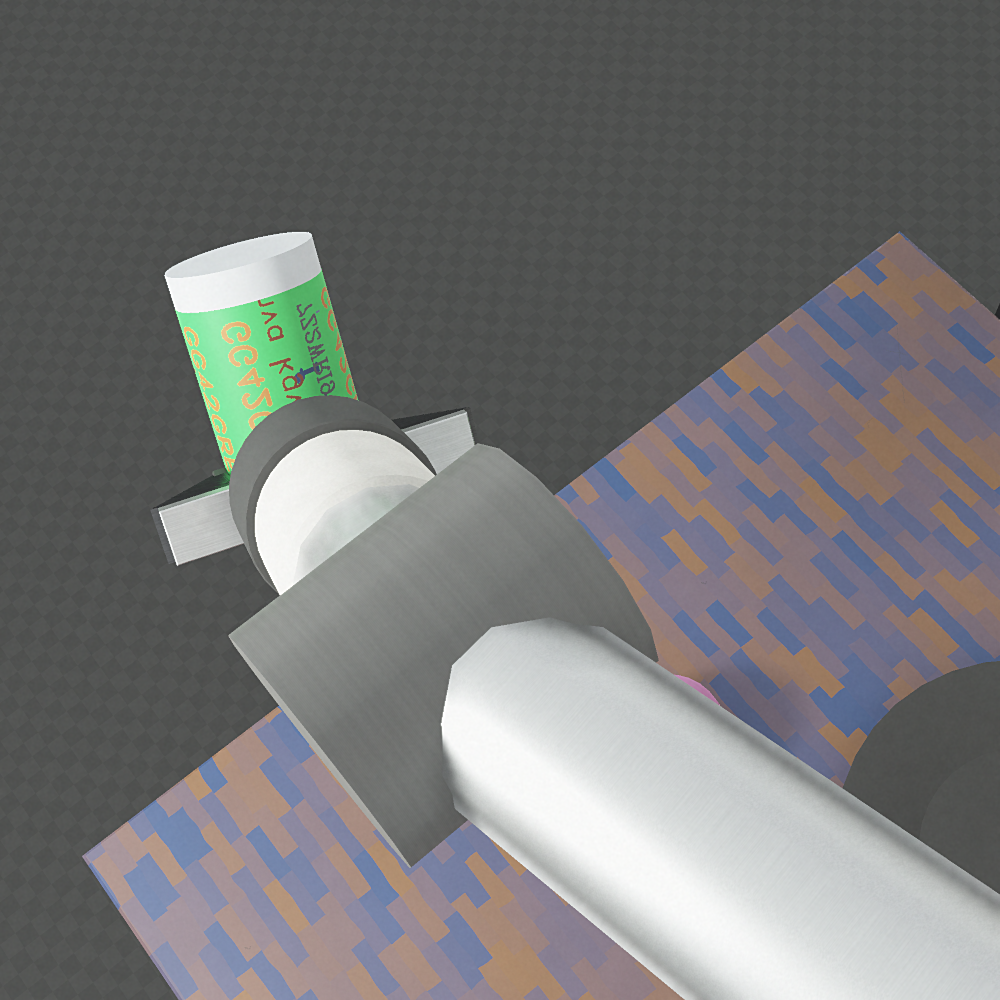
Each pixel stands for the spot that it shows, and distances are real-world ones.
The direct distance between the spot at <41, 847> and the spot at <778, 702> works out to 0.918m.
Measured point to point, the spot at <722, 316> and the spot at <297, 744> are 0.964m apart.
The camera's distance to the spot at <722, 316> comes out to 1.759m.
